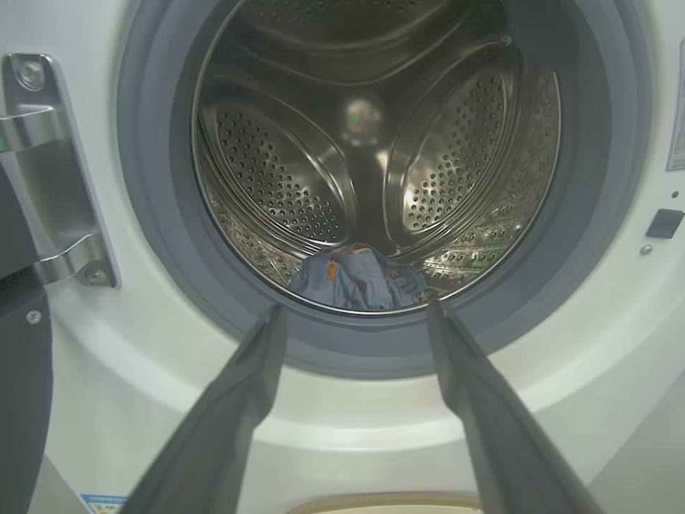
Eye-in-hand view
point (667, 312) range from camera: 25.7 cm.
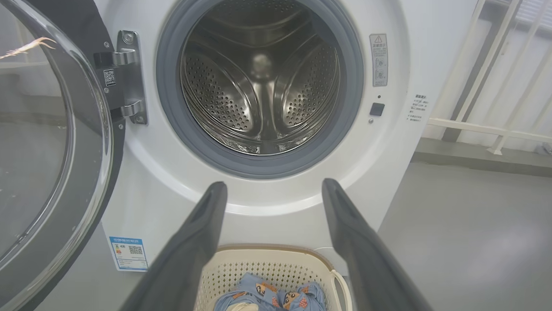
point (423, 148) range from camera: 140.1 cm.
